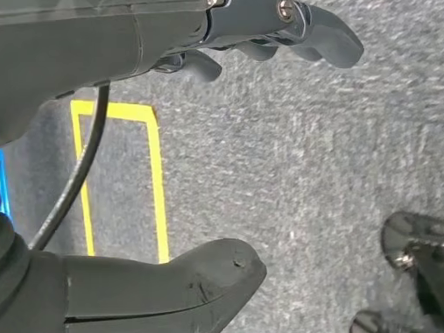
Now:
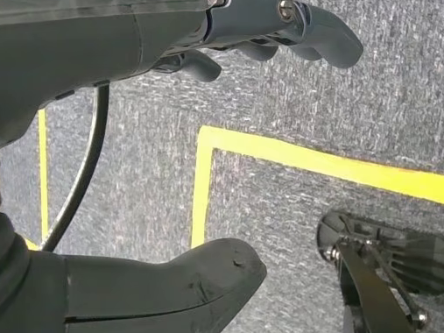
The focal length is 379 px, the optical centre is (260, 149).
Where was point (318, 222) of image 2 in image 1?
[381, 225]
